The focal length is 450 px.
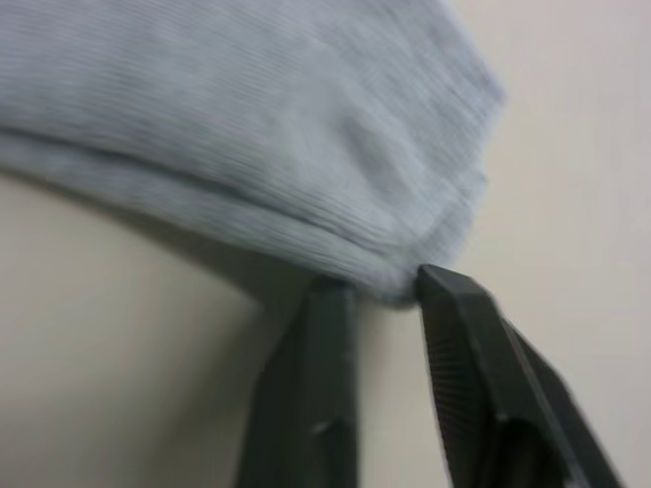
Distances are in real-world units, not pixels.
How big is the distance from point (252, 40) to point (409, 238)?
51 mm

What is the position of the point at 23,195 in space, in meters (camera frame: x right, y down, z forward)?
(-0.050, -0.008, 0.075)

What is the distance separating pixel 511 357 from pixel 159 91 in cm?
6.7

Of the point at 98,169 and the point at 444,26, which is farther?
the point at 444,26

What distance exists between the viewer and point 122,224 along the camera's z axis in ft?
0.263

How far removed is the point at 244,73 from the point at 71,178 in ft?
0.110

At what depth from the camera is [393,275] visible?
93 millimetres

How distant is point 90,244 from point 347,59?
0.209 feet

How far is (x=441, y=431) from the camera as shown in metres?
0.078

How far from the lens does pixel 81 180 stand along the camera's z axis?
7.4 centimetres

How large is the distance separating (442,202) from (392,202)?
0.054ft

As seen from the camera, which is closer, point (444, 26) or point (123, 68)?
point (123, 68)

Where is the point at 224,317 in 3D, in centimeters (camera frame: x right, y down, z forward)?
(-1.9, 1.4, 8.7)

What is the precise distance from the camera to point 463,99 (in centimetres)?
11.5

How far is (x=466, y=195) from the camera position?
0.368ft

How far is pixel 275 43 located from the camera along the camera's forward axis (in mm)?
83

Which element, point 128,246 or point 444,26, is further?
point 444,26

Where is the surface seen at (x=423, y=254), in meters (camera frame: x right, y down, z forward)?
(0.022, 0.002, 0.101)

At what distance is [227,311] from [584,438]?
0.062 m

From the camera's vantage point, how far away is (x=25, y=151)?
0.073m

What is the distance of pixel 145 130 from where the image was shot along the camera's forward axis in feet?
0.231
